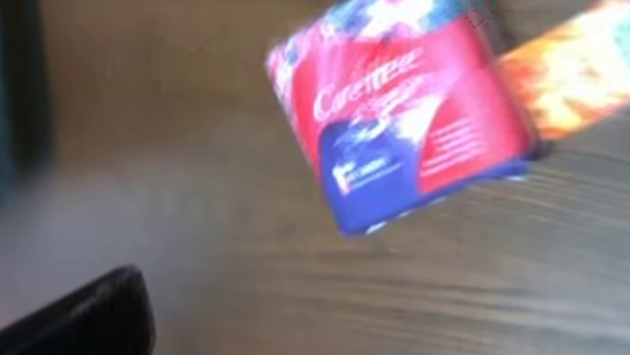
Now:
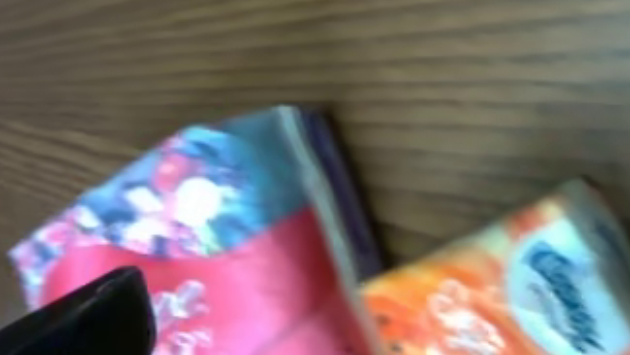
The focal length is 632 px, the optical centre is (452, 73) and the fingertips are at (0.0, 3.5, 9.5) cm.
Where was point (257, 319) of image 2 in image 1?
[451, 68]
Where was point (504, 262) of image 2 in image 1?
[588, 29]
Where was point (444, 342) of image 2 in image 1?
[552, 78]
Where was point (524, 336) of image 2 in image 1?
[600, 67]
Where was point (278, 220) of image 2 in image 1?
[456, 18]
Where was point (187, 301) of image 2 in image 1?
[406, 63]
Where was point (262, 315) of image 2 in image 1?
[453, 66]
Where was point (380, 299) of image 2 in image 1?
[512, 61]
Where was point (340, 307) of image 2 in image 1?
[491, 65]
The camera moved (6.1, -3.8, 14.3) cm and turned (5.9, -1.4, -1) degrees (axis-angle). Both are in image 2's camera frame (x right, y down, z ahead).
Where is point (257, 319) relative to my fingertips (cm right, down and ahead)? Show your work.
Same point in image 1: (451, 68)
Lens distortion: small
With the camera's turn undone = (451, 68) rotated by (-5.9, 1.4, 1) degrees = (466, 133)
Parallax in x = 466 - 257 = 209 px
Pixels from centre = 466 - 452 = 14 px
Depth = (focal length × move right - pixels from centre × move ahead) / parallax = (632 × 6.1 - 14 × 14.3) / 209 = (3855.2 - 200.2) / 209 = 3655 / 209 = 17.5 cm
Right of the camera = (x - centre x) × depth / focal length = (257 - 452) × 17.5 / 632 = -5.4 cm
Down from the camera = (y - centre y) × depth / focal length = (319 - 73) × 17.5 / 632 = 6.8 cm
Offset = (right, down, depth) - fingertips = (-5.4, 6.8, 17.5) - (0.0, 3.5, 9.5) = (-5.4, 3.3, 8.0) cm
Between the fingers? no
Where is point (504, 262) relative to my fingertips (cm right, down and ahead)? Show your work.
Same point in image 1: (588, 29)
Lens distortion: small
With the camera's turn undone = (588, 29) rotated by (-5.9, 1.4, 1) degrees = (604, 97)
Parallax in y = 97 - 262 = -165 px
Pixels from centre = 97 - 73 = 24 px
Depth = (focal length × move down - pixels from centre × move ahead) / parallax = (632 × (-3.8) - 24 × 14.3) / (-165) = (-2401.6 - 343.2) / (-165) = -2744.8 / (-165) = 16.6 cm
Right of the camera = (x - centre x) × depth / focal length = (504 - 452) × 16.6 / 632 = 1.4 cm
Down from the camera = (y - centre y) × depth / focal length = (262 - 73) × 16.6 / 632 = 5.0 cm
Offset = (right, down, depth) - fingertips = (1.4, 5.0, 16.6) - (0.0, 3.5, 9.5) = (1.4, 1.5, 7.1) cm
Between the fingers? no
